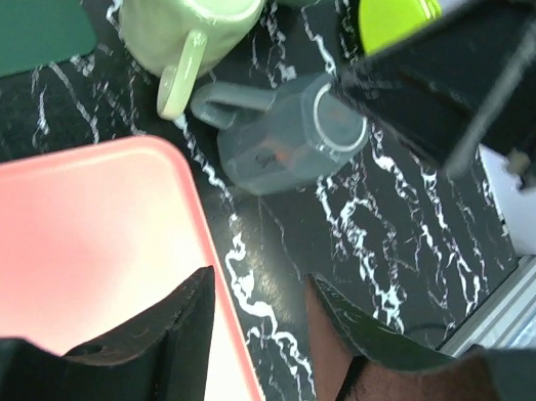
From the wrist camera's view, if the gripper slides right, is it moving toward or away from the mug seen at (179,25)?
away from
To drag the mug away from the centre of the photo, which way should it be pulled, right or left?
left
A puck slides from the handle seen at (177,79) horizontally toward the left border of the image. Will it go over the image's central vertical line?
no
